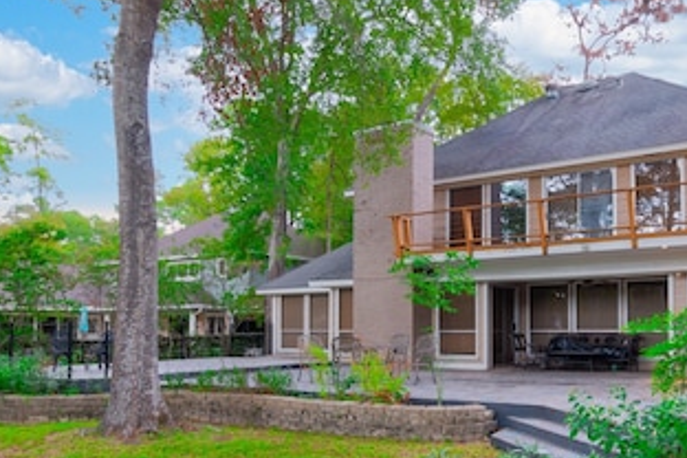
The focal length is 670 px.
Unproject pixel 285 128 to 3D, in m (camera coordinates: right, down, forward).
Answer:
(-1.13, -1.98, 14.10)

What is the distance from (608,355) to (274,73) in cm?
868

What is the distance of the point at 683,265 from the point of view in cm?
1217

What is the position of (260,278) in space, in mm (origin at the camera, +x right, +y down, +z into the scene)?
(-3212, 2070, 27074)

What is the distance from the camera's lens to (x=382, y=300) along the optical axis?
15.9 m

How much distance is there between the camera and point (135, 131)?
28.7 ft

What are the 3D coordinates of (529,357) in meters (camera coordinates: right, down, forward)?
(4.51, 3.12, 15.51)

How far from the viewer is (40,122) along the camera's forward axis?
3085cm

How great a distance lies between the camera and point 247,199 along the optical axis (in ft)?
84.6

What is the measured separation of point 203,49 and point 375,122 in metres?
4.07

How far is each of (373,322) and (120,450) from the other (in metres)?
9.09

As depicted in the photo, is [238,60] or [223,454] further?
[238,60]

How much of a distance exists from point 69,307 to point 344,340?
245 inches

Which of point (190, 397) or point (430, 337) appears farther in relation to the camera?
point (430, 337)

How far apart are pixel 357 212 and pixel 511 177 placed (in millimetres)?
3848

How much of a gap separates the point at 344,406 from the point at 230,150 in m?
19.1

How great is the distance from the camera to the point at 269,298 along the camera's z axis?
22276mm

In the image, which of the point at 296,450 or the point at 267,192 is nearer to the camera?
the point at 296,450

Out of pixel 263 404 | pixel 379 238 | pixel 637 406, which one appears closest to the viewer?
pixel 637 406

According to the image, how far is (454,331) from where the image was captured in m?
15.7

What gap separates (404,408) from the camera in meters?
7.86

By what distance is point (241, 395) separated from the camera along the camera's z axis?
9415 mm

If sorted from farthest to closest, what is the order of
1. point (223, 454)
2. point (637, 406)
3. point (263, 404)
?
point (263, 404) → point (223, 454) → point (637, 406)
